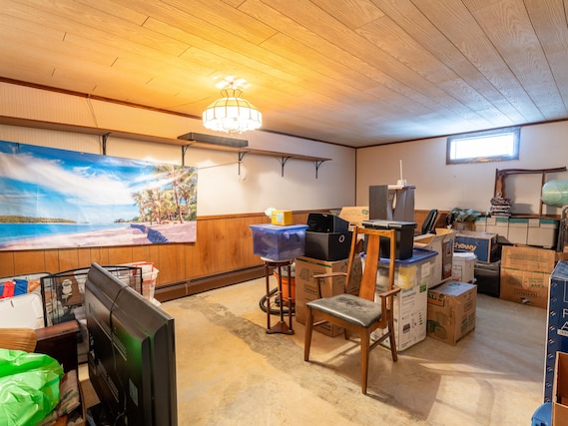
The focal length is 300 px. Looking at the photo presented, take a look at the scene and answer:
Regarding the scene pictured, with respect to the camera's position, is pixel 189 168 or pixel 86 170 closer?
pixel 86 170

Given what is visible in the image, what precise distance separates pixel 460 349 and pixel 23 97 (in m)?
4.34

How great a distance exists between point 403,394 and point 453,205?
4.00 meters

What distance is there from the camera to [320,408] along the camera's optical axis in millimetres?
1887

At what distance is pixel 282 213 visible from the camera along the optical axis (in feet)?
9.79

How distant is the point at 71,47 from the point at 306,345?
8.87 feet

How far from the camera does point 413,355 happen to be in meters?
2.46

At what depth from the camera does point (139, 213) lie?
3.46 m

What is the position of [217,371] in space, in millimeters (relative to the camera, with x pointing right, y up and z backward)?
(-502, -1192, -2292)

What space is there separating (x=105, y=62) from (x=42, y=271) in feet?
6.55

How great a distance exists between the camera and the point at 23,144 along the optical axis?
2.73 meters

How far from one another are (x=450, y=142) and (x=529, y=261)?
2.40 meters

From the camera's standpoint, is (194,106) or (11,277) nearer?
(11,277)

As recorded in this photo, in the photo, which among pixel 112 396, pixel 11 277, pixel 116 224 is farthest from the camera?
pixel 116 224

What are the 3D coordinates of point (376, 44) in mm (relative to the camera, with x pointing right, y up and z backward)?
(615, 1117, -2014)

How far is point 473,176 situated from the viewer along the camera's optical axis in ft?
16.1

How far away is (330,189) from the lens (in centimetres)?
601

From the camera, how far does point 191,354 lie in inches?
99.7

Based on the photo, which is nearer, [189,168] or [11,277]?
[11,277]

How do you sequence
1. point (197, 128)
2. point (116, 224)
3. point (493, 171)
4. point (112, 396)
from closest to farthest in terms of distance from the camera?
point (112, 396)
point (116, 224)
point (197, 128)
point (493, 171)

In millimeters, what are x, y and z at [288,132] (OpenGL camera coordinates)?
(81, 1297, -4886)

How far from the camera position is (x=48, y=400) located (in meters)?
0.87

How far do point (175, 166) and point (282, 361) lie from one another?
2550mm
